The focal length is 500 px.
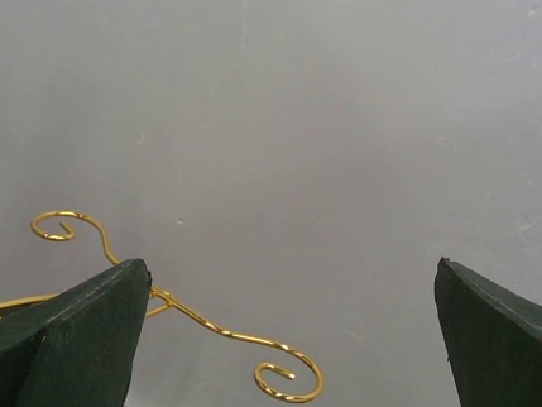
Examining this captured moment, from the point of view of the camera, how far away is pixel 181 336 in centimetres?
53.2

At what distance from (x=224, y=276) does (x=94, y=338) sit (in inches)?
15.20

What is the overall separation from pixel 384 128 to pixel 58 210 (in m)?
0.363

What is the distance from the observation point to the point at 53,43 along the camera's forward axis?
51.2cm

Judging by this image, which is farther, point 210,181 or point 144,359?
point 144,359

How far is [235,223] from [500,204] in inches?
9.31

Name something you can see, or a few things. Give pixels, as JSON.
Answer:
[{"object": "rack", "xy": [204, 325]}]

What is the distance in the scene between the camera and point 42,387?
0.298 ft

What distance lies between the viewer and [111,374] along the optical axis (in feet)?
0.402

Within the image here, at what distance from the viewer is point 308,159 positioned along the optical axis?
0.439 metres

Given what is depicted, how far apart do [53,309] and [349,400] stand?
1.395ft

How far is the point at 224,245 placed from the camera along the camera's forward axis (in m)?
0.488

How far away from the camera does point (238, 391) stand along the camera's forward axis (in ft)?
1.707

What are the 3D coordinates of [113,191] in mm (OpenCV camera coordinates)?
(-163, -12, 523)

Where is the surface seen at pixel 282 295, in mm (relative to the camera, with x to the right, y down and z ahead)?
(11, 88, 477)

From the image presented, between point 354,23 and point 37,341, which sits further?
point 354,23

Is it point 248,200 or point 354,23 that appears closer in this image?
point 354,23

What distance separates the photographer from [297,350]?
0.481 m
